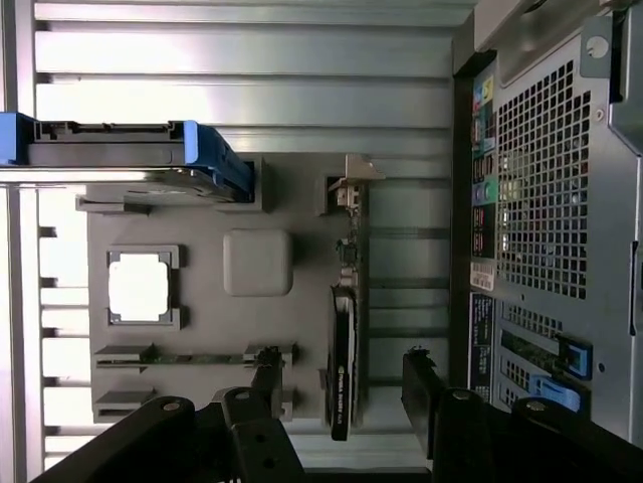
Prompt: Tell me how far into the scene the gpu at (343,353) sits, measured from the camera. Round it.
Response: Looks like 24 cm.

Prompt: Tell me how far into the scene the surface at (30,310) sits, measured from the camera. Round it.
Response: Looks like 31 cm.

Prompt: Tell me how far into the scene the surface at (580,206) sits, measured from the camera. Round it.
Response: Looks like 18 cm.

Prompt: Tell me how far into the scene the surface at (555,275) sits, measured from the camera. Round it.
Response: Looks like 20 cm.

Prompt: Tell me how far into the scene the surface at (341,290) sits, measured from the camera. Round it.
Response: Looks like 24 cm.

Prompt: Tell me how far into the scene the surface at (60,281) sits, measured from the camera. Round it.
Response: Looks like 31 cm.

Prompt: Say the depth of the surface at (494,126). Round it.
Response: The surface at (494,126) sits about 26 cm away.

